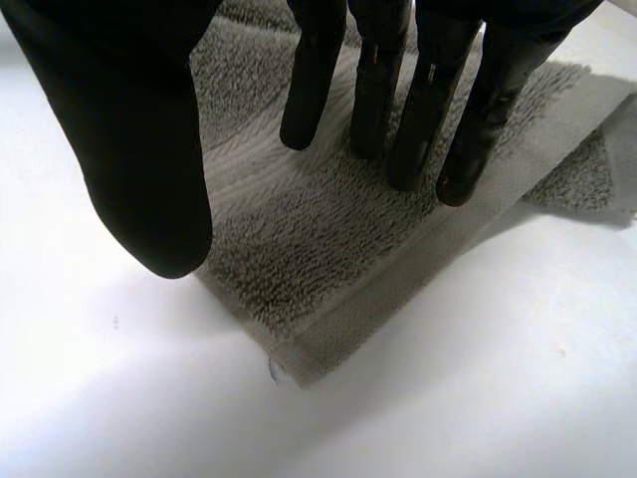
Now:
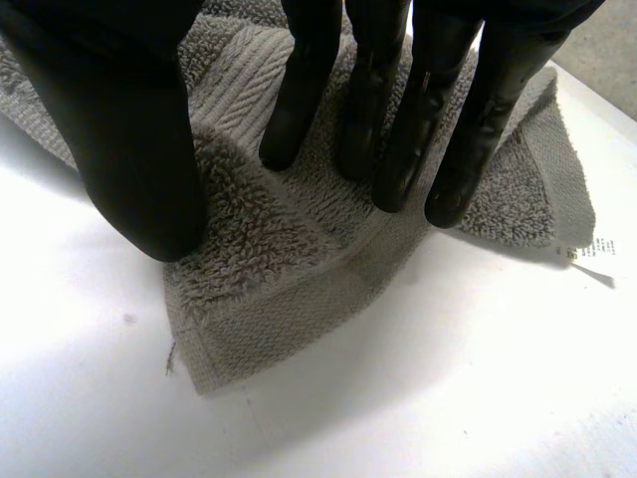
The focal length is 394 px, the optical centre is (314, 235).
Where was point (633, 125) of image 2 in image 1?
out of view
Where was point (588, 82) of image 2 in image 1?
out of view
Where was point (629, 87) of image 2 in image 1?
out of view
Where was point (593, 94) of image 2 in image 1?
out of view
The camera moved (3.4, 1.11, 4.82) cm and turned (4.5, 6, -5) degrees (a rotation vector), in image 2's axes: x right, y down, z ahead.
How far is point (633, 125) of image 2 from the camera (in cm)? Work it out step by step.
Same point in image 1: out of view, so can't triangulate
Depth ≈ 56.4 cm
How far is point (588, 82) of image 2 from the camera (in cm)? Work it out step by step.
Same point in image 1: out of view, so can't triangulate
Depth ≈ 63.4 cm
